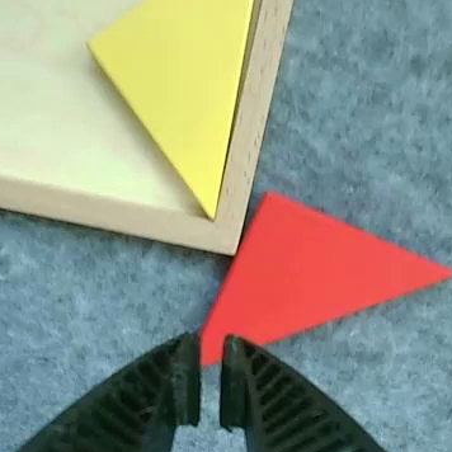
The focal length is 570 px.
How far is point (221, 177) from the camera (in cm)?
18.5
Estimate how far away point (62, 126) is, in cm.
19.1
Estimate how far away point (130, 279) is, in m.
0.201
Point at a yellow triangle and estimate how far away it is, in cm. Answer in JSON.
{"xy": [170, 55], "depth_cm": 17.9}
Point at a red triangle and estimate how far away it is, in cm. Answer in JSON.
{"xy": [306, 268], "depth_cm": 19.1}
